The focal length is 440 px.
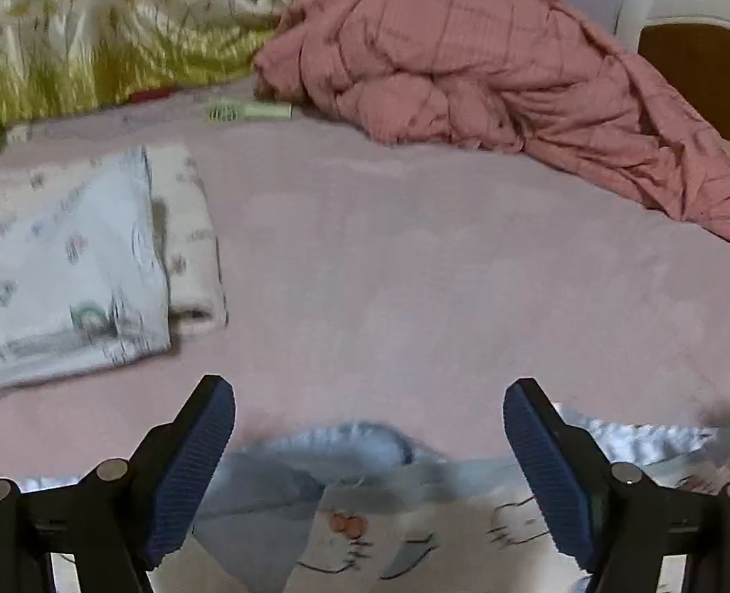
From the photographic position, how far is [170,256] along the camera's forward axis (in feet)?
0.966

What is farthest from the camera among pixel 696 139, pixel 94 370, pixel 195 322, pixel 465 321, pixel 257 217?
pixel 696 139

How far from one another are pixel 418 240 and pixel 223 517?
1.024ft

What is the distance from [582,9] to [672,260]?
3.441 feet

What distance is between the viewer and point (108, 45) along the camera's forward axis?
697mm

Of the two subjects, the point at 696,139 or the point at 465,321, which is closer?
the point at 465,321

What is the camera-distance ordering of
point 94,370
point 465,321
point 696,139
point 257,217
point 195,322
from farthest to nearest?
point 696,139 > point 257,217 > point 465,321 > point 195,322 > point 94,370

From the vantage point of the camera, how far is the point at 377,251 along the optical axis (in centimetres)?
39.8

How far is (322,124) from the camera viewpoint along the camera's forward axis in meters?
0.710

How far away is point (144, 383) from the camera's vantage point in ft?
0.818

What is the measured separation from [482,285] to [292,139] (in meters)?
0.416

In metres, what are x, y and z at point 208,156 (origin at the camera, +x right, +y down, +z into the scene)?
(-0.219, -0.193, 0.560)

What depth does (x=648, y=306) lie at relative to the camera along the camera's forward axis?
0.358 meters

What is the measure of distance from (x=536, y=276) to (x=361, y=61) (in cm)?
47.5

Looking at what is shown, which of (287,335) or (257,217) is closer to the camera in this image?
(287,335)

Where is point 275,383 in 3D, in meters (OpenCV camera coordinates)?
(-0.055, 0.054, 0.264)

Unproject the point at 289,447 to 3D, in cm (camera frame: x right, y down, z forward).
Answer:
(-4.0, 8.2, 22.3)

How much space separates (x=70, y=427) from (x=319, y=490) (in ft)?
0.514

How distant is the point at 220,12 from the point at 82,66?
1.054 ft

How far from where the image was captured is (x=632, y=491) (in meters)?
0.065

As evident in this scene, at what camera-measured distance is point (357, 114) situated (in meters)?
0.680

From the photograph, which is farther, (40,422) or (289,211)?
(289,211)

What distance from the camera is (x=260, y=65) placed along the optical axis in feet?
2.320
